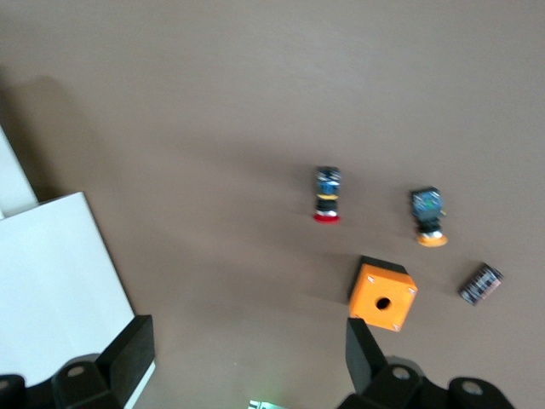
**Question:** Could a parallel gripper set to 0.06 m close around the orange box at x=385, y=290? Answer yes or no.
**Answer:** no

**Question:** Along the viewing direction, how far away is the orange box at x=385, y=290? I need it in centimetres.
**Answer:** 46.5 cm

